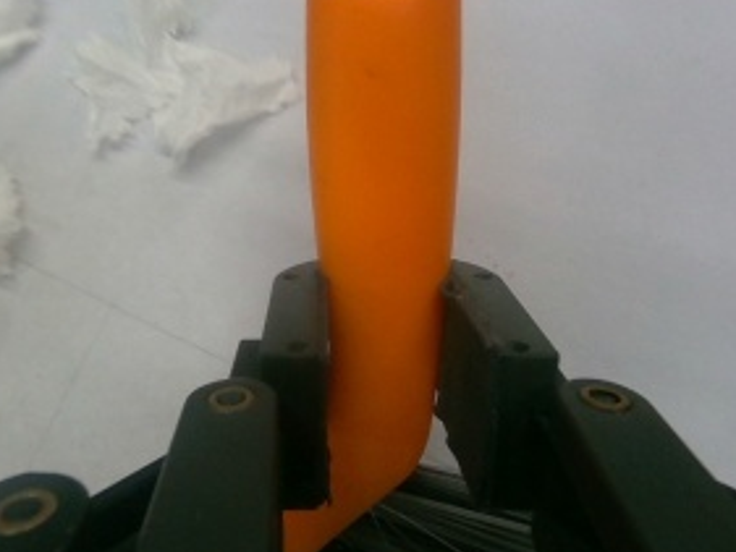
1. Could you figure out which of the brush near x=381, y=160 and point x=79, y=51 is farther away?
point x=79, y=51
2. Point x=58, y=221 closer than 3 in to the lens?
Nope.
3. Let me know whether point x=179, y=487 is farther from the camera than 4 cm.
Yep.
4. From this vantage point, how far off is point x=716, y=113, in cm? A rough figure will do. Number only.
17
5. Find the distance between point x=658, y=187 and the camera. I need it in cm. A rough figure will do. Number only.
16
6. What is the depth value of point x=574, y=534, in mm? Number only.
69
